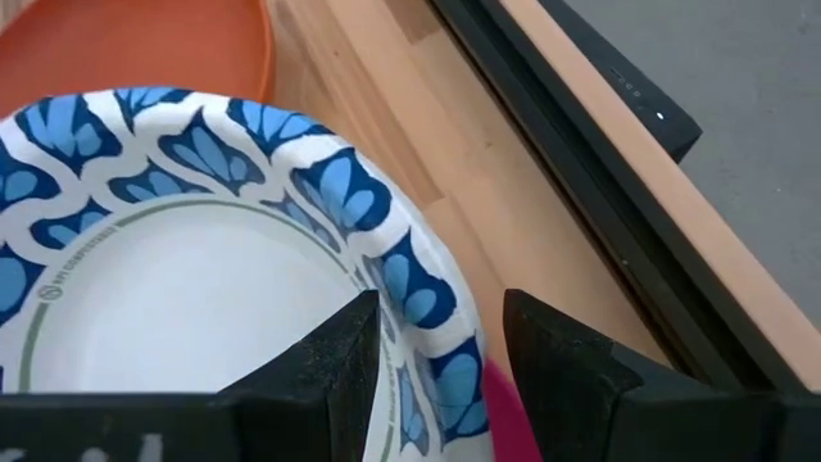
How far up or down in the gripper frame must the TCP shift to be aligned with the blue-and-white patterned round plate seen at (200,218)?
Up by 1.1 cm

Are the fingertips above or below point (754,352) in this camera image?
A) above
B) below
A)

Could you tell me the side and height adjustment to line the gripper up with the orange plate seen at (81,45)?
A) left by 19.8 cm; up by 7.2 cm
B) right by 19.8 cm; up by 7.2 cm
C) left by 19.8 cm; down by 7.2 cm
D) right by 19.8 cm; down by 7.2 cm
A)

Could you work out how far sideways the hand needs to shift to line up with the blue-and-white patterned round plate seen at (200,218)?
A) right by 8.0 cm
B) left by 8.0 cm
B)

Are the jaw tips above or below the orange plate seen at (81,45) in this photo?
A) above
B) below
B)

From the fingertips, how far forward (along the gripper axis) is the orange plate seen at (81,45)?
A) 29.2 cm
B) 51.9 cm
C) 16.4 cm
C)

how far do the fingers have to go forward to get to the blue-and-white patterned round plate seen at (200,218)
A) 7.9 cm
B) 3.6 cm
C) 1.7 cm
B)

